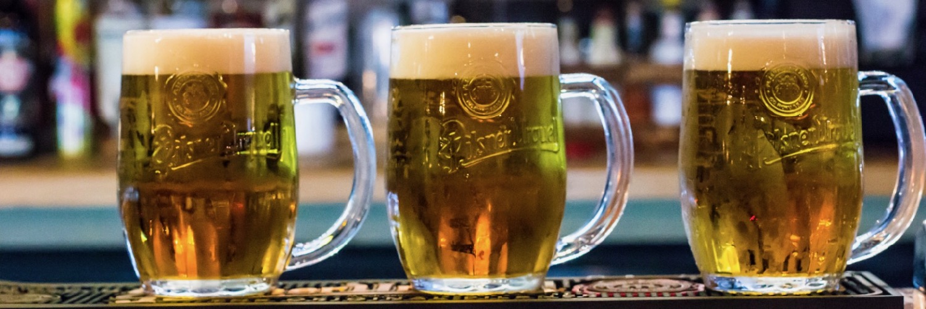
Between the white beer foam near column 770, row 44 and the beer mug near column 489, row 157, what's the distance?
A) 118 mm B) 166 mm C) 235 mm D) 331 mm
B)
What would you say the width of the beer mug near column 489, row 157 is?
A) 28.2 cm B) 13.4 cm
B)
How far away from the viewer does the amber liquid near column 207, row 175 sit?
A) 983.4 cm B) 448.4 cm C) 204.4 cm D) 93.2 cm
D)
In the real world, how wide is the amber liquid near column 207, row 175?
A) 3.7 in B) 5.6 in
A)
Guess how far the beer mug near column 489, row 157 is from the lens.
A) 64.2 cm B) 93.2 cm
B)
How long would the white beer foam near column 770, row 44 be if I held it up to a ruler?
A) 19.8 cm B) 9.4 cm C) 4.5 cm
B)
